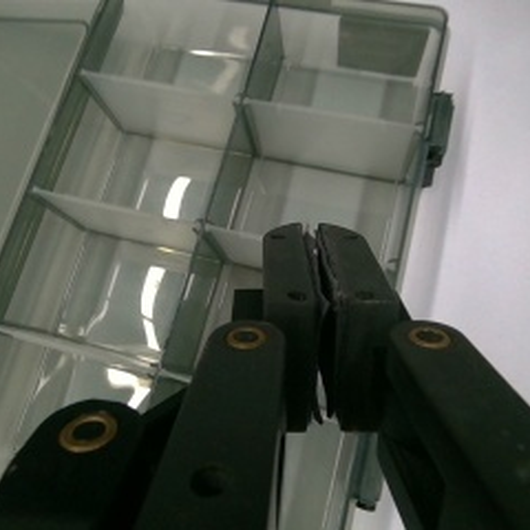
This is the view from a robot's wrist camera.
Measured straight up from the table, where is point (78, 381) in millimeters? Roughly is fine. 0 mm.
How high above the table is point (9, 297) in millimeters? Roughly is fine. 30 mm.
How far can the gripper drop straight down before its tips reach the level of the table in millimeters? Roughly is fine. 75 mm.
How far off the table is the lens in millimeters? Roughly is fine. 187 mm.
